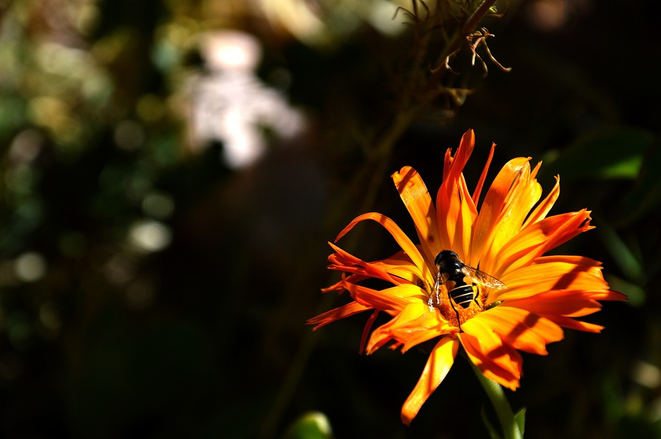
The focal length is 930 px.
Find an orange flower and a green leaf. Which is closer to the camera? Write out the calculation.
Orange flower: pixel (480, 249), depth ~ 17.9 cm
Green leaf: pixel (605, 155), depth ~ 22.7 cm
Compare the depths: 17.9 < 22.7
Closer to the camera: orange flower
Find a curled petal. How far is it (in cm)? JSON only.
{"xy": [495, 206], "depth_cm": 17.1}
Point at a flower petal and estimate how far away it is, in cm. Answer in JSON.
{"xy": [456, 201], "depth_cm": 17.2}
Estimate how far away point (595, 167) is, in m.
0.23
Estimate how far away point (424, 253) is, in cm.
18.6
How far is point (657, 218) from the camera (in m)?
0.34
